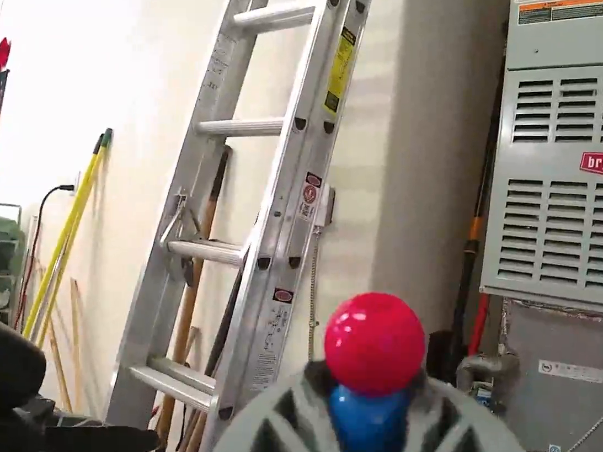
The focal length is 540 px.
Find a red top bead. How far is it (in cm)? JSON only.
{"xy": [372, 334], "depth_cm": 10.3}
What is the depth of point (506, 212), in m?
1.189
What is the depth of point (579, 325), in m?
1.231
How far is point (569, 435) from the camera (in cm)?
122.2
